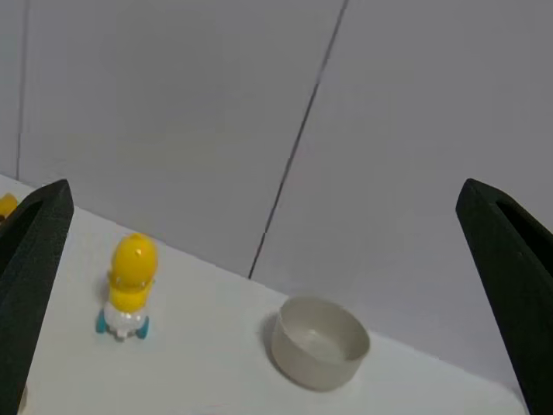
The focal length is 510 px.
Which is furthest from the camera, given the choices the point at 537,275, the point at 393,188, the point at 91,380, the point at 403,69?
the point at 393,188

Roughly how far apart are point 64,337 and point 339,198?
36.6cm

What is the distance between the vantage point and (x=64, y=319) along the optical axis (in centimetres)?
56.3

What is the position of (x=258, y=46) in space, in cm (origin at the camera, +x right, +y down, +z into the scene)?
(-2.2, -18.4, 58.6)

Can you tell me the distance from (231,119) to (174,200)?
0.489ft

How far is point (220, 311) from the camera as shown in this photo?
0.67m

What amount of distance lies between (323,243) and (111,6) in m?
0.40

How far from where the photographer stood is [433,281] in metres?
0.67

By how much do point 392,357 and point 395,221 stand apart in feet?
0.63

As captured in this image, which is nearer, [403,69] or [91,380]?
[91,380]

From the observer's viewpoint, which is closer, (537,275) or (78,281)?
(537,275)

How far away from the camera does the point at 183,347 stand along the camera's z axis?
23.10 inches

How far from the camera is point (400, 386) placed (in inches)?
25.59

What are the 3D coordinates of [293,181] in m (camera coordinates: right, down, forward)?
(0.019, -0.032, 0.649)

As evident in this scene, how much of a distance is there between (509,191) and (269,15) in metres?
0.33

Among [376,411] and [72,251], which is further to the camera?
[72,251]

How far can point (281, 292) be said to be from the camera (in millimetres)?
732

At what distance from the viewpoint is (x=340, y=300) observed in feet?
2.34

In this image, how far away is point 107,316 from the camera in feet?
1.81

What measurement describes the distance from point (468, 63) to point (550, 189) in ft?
0.55

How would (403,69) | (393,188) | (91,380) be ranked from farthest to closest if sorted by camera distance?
(393,188)
(403,69)
(91,380)

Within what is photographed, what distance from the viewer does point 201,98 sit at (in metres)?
0.63

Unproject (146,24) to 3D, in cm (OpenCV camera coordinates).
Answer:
(-15.7, -22.1, 60.1)
